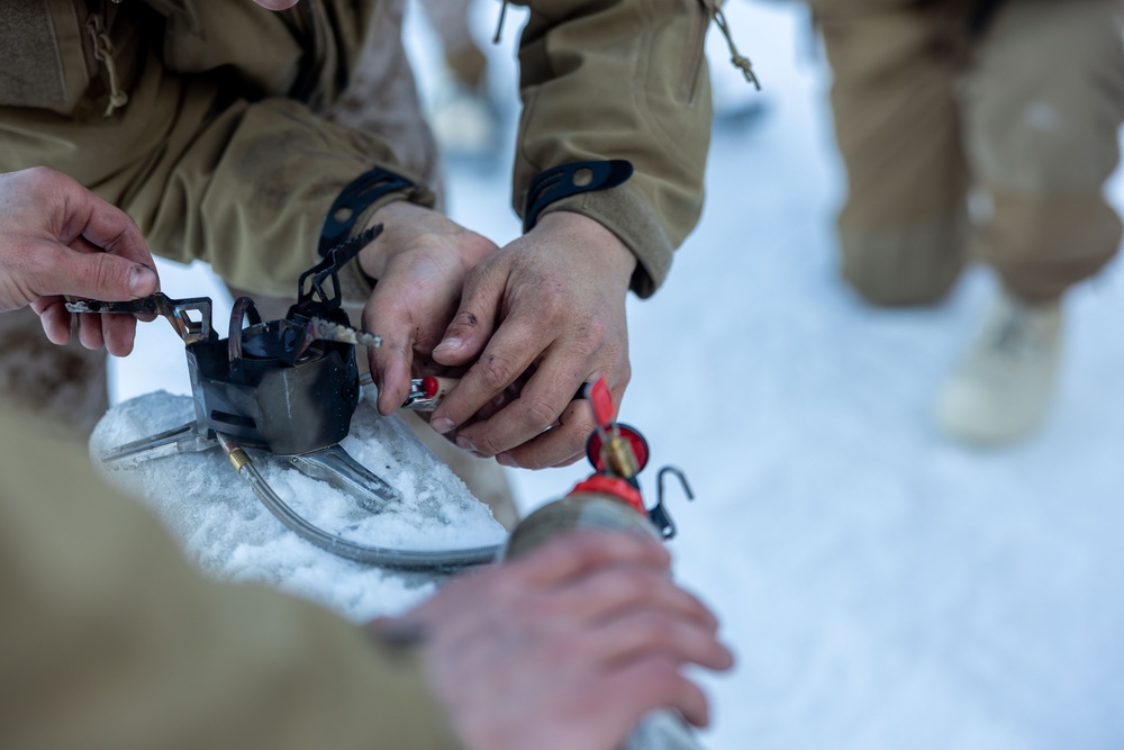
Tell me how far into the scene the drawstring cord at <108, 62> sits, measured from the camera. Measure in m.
About 0.918 m.
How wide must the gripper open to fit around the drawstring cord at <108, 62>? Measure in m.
It's about 0.008 m across.
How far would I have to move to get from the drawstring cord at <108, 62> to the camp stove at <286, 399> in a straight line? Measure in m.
roughly 0.261 m
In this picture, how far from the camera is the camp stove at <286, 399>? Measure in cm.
About 81.1 cm from the camera.
